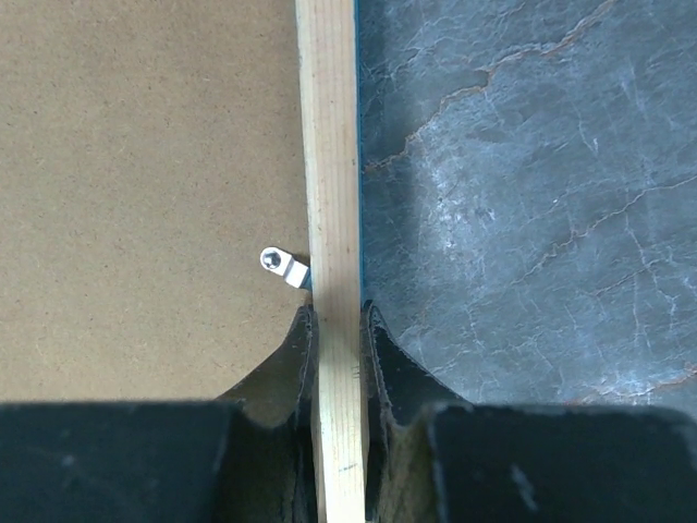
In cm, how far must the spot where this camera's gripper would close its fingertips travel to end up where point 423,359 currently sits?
3.8

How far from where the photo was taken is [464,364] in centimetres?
16.8

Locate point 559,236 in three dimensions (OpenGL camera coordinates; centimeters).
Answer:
(6.8, 0.8, -15.1)

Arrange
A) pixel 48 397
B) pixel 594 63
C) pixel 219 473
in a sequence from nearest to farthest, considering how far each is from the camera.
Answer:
pixel 219 473 < pixel 594 63 < pixel 48 397

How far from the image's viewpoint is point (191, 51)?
0.422 ft

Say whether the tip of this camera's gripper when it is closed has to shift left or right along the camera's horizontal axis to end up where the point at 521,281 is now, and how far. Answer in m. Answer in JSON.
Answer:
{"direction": "right", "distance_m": 0.059}

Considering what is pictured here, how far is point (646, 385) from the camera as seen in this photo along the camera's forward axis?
168 millimetres

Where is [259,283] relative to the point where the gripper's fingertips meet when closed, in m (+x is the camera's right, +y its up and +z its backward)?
(-0.027, 0.010, -0.001)

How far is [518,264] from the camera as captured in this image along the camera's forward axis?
154 millimetres

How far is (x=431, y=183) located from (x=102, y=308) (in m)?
0.115

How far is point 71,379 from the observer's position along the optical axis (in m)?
0.165

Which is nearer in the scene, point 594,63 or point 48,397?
point 594,63

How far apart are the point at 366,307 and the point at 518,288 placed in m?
0.052

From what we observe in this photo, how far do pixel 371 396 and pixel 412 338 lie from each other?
0.281 ft

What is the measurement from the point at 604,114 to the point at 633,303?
0.210 ft

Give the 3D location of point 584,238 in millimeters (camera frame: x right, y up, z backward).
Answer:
(76, 7, -150)

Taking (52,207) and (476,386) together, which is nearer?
(52,207)

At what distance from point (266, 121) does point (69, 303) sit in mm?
90

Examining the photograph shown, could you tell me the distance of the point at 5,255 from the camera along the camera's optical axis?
14.9 cm

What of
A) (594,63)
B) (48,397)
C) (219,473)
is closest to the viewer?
(219,473)

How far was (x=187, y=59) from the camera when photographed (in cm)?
12.9

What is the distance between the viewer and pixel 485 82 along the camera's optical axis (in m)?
0.136

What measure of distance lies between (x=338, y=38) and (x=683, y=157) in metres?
0.108

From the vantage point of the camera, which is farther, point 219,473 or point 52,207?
point 52,207

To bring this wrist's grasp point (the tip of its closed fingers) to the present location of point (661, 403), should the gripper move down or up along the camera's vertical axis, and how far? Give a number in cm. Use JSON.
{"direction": "down", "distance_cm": 3.5}

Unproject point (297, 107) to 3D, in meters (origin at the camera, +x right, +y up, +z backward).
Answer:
(-0.014, 0.044, -0.133)

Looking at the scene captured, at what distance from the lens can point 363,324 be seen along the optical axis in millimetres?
126
